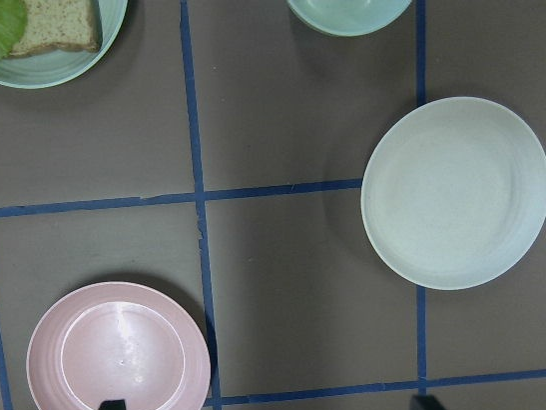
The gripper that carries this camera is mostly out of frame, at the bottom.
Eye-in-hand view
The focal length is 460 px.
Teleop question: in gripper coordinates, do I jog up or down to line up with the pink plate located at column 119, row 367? down
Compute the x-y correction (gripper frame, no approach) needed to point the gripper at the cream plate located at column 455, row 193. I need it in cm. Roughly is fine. 23 centimetres to the right; 7 centimetres up
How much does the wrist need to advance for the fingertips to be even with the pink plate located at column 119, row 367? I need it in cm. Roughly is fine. around 36 centimetres
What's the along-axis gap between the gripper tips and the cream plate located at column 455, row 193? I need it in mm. around 352 millimetres
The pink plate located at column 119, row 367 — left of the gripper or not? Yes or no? yes
